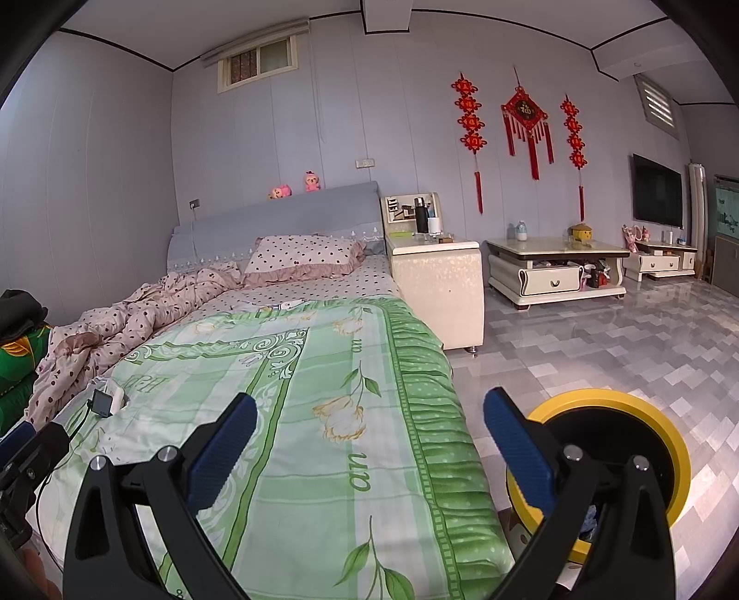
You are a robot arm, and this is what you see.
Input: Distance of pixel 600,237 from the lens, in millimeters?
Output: 2355 millimeters
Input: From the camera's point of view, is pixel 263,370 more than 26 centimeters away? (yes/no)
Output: Yes
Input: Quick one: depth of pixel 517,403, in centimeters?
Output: 107.8 centimeters
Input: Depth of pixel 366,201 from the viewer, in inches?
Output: 84.1 inches
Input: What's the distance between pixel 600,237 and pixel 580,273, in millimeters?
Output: 1188 millimeters
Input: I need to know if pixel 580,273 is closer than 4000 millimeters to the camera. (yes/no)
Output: Yes
